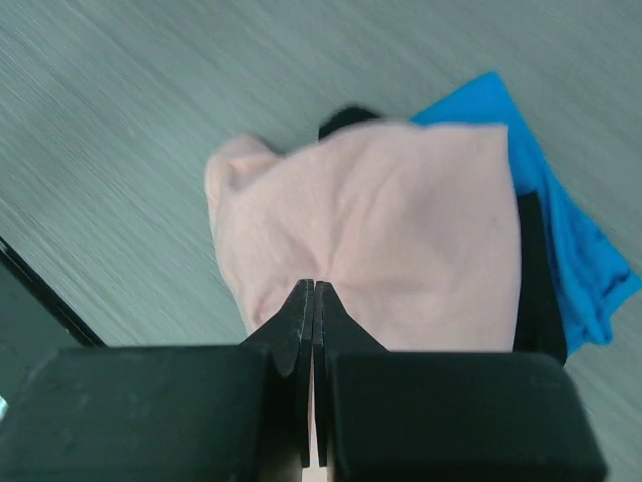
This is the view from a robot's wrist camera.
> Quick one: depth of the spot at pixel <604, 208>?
about 11.7 in
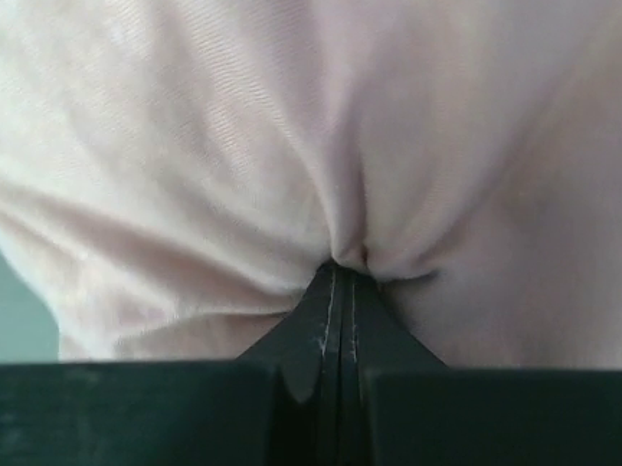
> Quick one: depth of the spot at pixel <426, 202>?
about 5.3 in
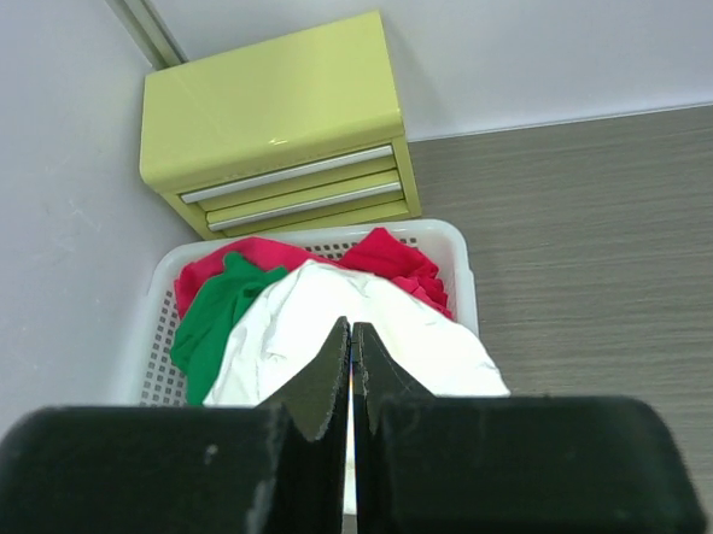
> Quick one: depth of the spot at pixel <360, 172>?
about 21.5 in
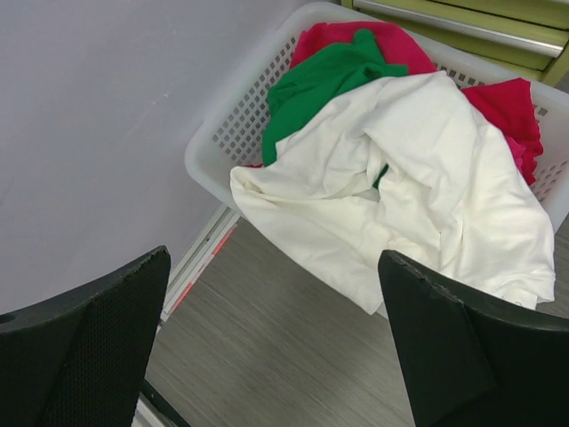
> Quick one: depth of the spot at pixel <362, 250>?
about 13.0 in
